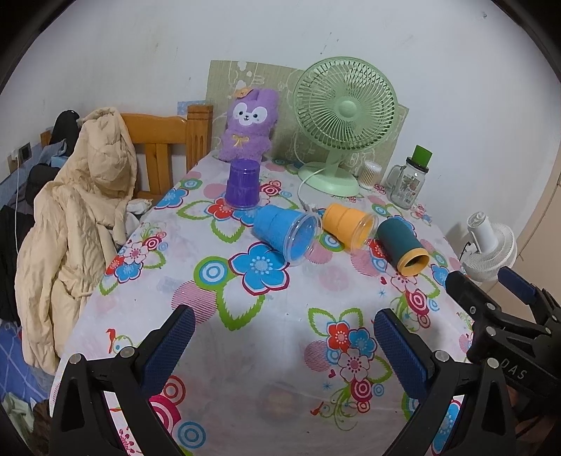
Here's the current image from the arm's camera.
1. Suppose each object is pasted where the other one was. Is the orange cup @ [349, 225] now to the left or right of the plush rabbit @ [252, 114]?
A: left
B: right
A
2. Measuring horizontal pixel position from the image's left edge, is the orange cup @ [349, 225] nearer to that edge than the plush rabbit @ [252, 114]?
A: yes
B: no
B
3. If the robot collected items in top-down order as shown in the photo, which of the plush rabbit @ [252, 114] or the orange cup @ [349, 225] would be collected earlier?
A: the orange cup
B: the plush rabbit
B
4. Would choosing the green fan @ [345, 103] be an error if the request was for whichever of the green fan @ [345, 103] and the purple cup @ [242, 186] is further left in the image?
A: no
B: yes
B
